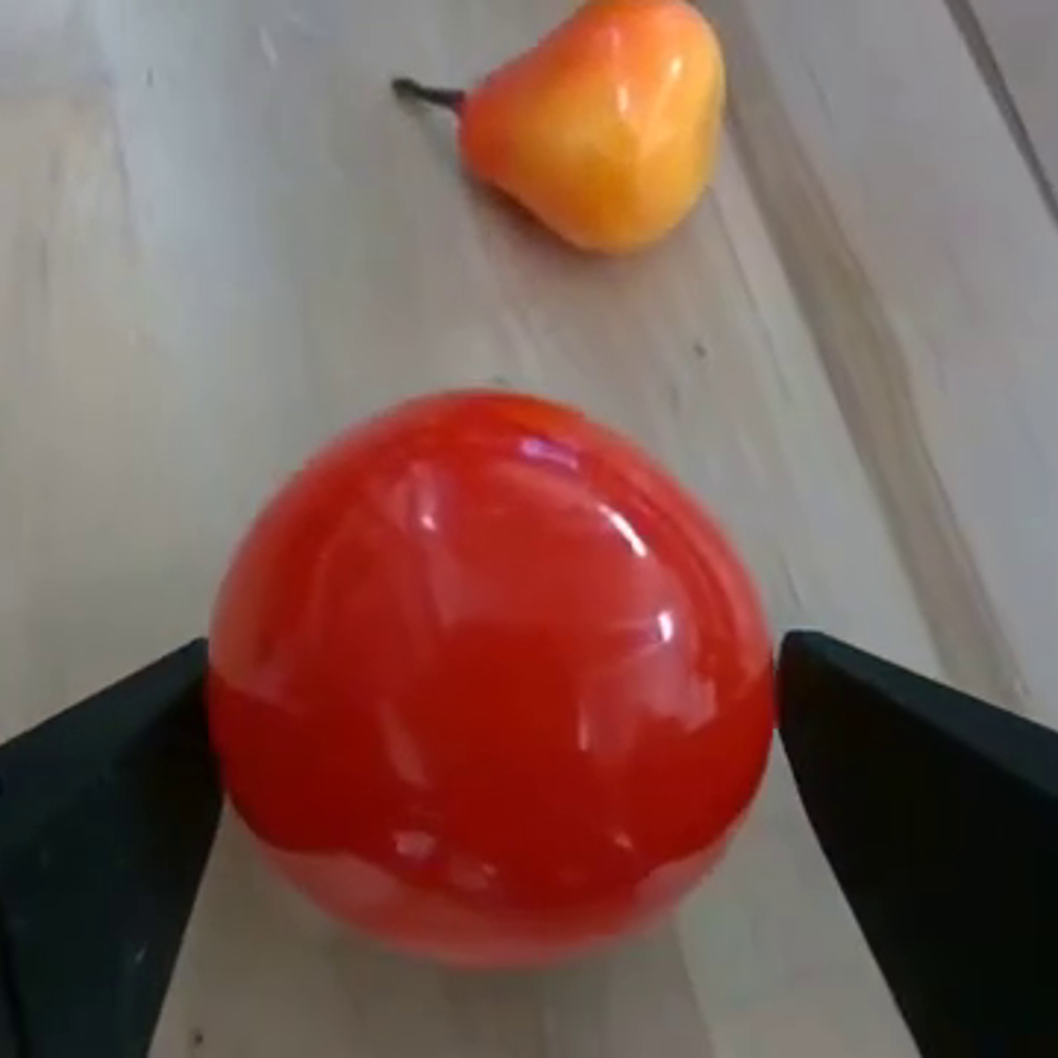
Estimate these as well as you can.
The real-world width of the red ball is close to 0.050 m.
